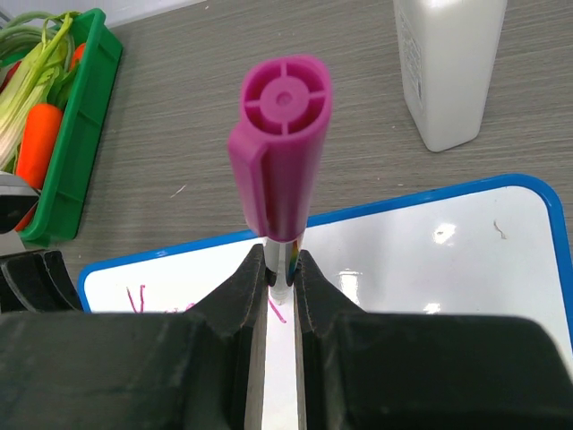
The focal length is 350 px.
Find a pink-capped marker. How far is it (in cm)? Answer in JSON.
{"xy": [285, 105], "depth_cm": 4.8}
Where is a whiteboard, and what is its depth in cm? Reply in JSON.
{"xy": [476, 248], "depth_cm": 17.4}
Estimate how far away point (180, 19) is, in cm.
54.7
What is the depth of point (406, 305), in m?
0.185
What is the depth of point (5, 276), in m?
0.238
